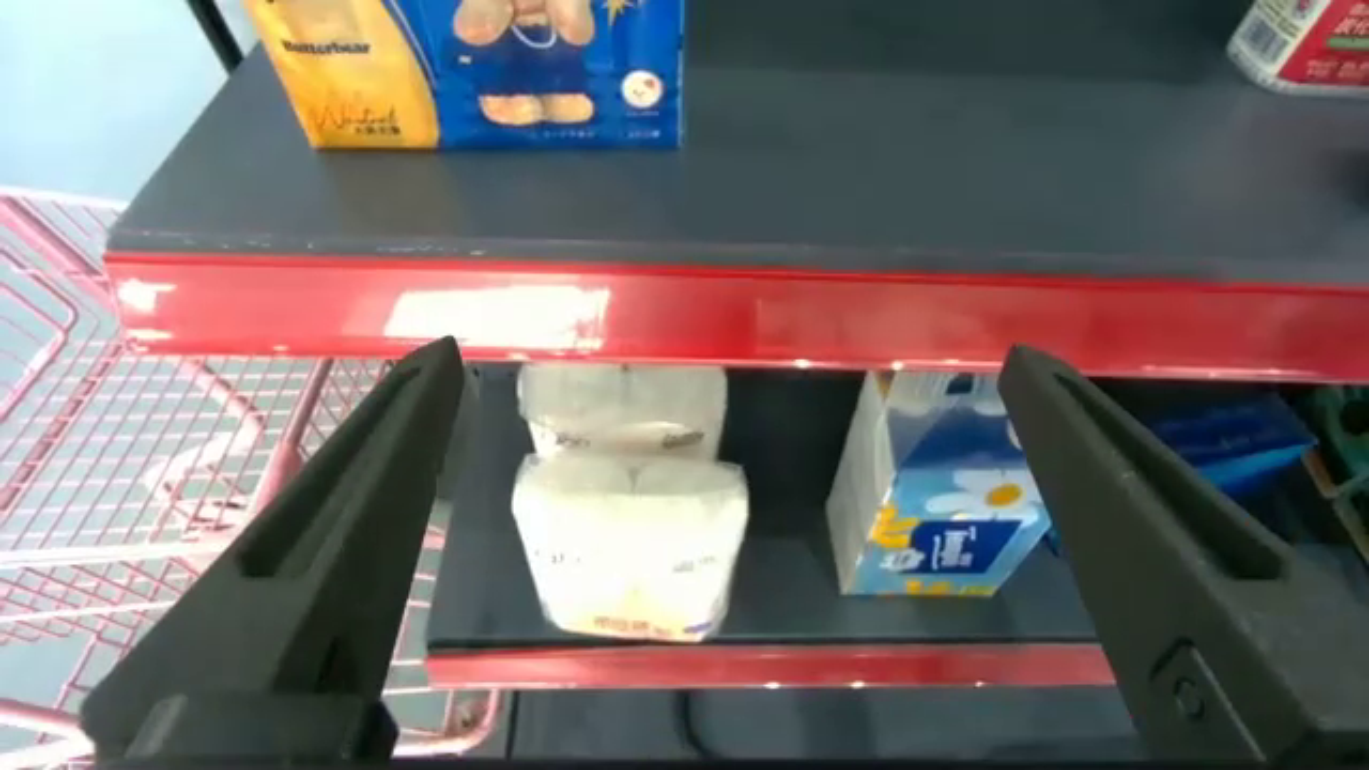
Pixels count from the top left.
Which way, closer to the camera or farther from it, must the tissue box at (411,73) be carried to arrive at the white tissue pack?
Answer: farther
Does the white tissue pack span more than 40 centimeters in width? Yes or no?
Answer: no
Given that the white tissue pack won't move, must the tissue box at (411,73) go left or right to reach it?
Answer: right
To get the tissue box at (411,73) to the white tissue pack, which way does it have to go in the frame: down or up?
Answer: down
